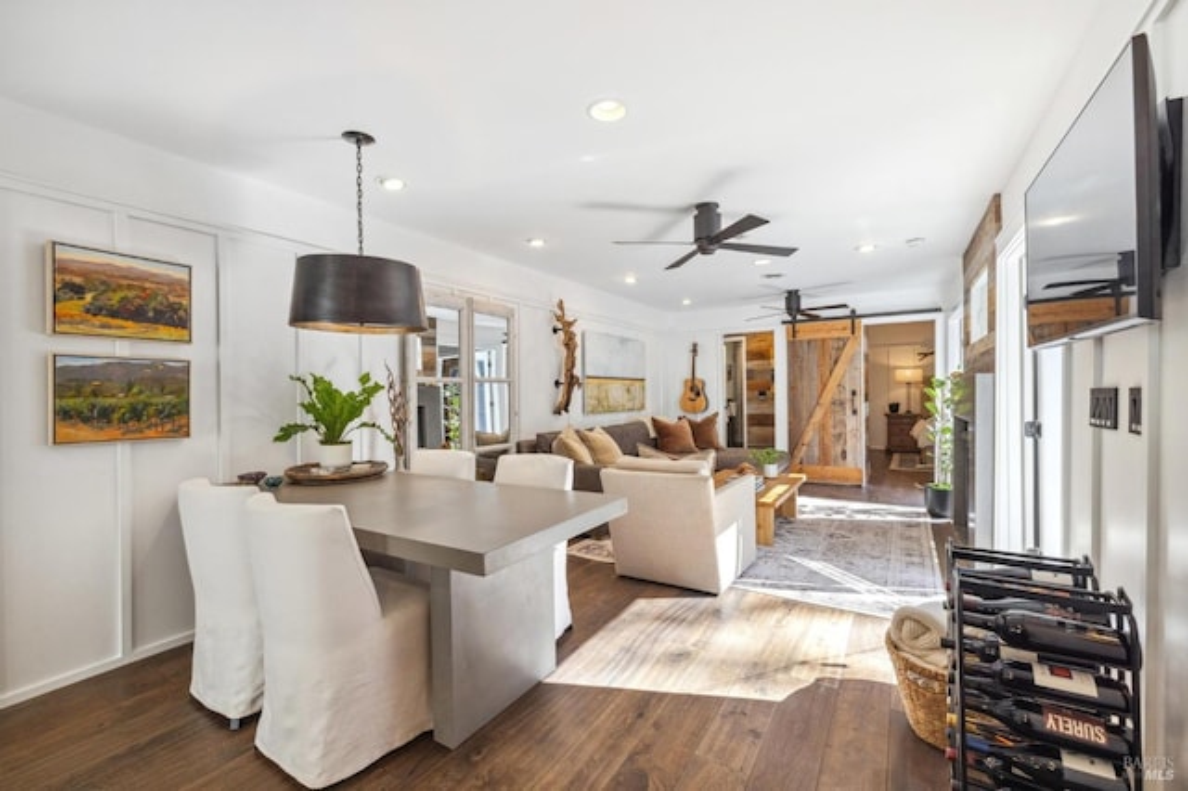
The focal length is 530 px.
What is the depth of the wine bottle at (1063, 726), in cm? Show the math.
Opposite edges: (967, 708), (1132, 741)
Real size ≈ 33.8 cm
Apparent size = sqrt((1132 - 967)^2 + (741 - 708)^2) = 168 px
Depth = focal length * real size / apparent size = 530 * 33.8 / 168 = 106.6 cm
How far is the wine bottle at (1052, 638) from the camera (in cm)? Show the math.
Opposite edges: (966, 618), (1139, 653)
Real size ≈ 36.9 cm
Apparent size = sqrt((1139 - 966)^2 + (653 - 618)^2) = 177 px
Depth = focal length * real size / apparent size = 530 * 36.9 / 177 = 110.5 cm
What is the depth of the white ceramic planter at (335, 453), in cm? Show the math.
Opposite edges: (317, 455), (353, 455)
Real size ≈ 18.8 cm
Apparent size = 353 - 317 = 36 px
Depth = focal length * real size / apparent size = 530 * 18.8 / 36 = 276.8 cm
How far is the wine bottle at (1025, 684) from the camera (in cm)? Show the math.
Opposite edges: (964, 671), (1130, 694)
Real size ≈ 34.6 cm
Apparent size = sqrt((1130 - 964)^2 + (694 - 671)^2) = 168 px
Depth = focal length * real size / apparent size = 530 * 34.6 / 168 = 109.2 cm
